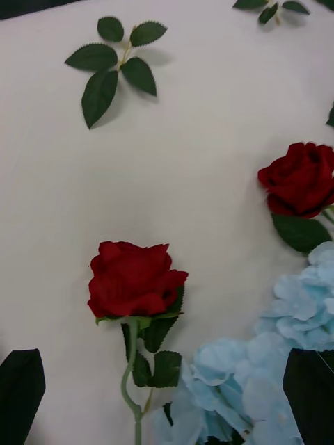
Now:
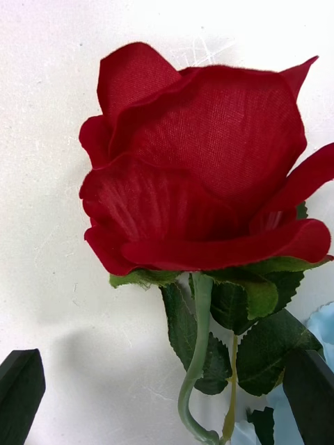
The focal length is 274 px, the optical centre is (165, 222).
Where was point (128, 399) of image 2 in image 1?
[97, 398]
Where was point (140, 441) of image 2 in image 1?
[102, 427]
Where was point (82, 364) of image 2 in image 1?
[75, 375]
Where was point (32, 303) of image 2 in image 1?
[54, 339]
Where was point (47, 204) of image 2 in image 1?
[69, 289]
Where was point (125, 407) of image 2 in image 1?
[95, 403]
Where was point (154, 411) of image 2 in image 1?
[111, 407]
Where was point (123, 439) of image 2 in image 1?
[92, 425]
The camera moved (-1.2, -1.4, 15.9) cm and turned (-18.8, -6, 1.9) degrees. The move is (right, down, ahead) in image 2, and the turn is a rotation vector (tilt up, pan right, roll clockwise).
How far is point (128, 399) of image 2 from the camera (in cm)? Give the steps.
Same point in image 1: (97, 398)
Lens distortion: small
Corrected for the turn = (97, 398) rotated by (18.8, 6, -1.9) degrees = (138, 289)
Shift in y = 289 - 399 = -110 px
Pixels from centre = 289 - 222 = 67 px
Depth = (focal length · move down - pixels from centre · move ahead) / shift = (274 · (-1.4) - 67 · 15.9) / (-110) = (-383.6 - 1065.3) / (-110) = -1448.9 / (-110) = 13.2 cm
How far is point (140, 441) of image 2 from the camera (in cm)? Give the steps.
Same point in image 1: (102, 427)
Lens distortion: too large to triangulate
Depth ≈ 13.7 cm
